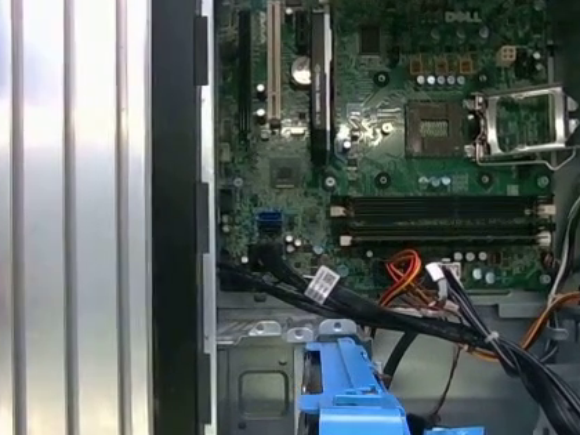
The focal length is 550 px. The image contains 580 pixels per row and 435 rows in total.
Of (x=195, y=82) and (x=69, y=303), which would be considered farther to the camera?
(x=69, y=303)

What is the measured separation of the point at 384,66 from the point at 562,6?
136 mm

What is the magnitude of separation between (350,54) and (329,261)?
0.503ft

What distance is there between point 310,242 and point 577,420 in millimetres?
204

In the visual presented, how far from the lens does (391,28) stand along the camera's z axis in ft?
1.36

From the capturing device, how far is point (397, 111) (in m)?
0.41

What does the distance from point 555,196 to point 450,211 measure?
0.09 m

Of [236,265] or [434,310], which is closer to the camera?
[434,310]

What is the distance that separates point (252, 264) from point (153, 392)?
0.15 metres

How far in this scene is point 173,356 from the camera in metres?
0.24

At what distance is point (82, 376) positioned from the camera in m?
0.41

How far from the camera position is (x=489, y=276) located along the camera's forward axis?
1.259 feet

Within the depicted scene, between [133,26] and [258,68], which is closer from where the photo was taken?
[258,68]

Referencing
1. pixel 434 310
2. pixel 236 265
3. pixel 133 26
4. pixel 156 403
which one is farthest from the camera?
pixel 133 26

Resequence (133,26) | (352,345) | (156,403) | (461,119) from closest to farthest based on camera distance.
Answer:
(352,345) < (156,403) < (461,119) < (133,26)

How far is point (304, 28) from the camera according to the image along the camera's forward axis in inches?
15.98

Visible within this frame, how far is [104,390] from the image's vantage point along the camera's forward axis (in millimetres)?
408

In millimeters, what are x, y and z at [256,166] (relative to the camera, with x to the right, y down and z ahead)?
(-24, -36, 404)

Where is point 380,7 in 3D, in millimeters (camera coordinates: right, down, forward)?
(67, -154, 416)

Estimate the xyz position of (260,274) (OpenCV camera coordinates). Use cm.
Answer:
(-2.0, 3.8, 36.7)

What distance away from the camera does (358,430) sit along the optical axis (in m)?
0.11

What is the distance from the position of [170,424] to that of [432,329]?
176mm

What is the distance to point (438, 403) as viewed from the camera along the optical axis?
39.7 cm
